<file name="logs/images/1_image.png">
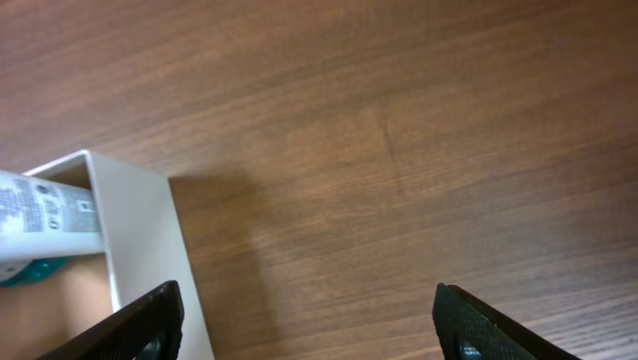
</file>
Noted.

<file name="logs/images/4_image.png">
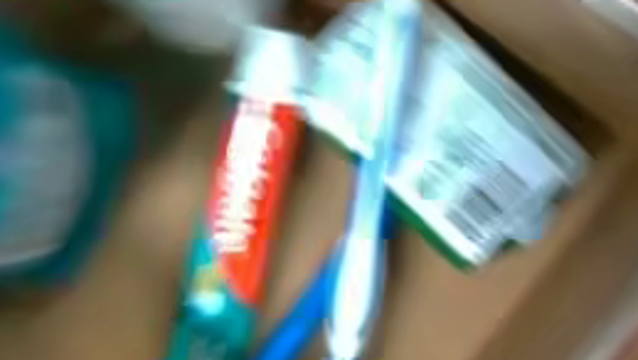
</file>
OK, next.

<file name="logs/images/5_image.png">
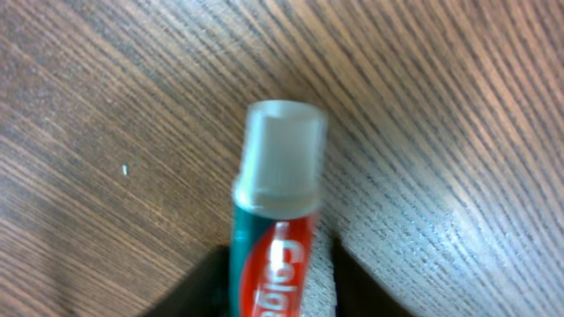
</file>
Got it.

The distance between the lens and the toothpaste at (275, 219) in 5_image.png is 75mm.
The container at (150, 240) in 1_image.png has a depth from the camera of 256mm.
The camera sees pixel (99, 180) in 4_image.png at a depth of 276mm.
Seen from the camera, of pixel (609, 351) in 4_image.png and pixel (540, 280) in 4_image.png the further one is pixel (540, 280) in 4_image.png.
